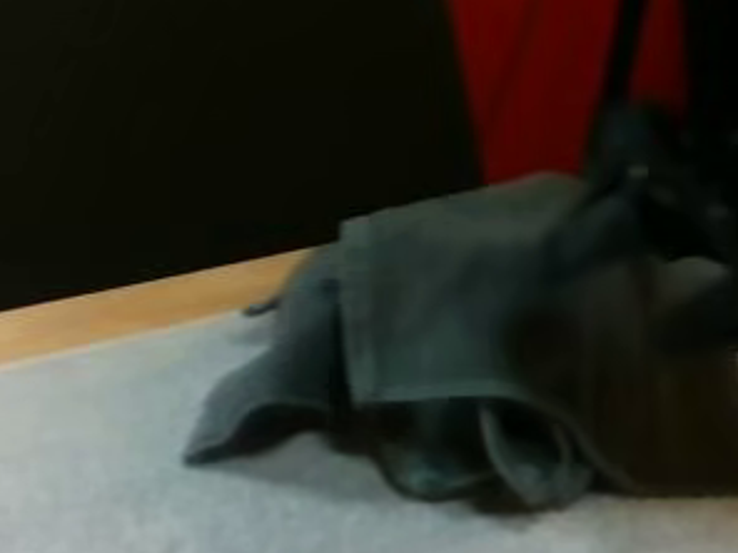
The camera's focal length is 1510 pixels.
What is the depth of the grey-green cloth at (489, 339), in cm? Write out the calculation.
Real size: about 15.7 cm
Endpoints: (484, 190), (496, 501)
Size in pixels = sqrt((496 - 484)^2 + (501 - 190)^2) = 311 px
Depth = focal length * real size / size in pixels = 1510 * 15.7 / 311 = 76.2 cm
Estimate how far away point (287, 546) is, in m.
0.693
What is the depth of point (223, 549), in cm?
68.8
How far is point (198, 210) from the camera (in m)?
1.230
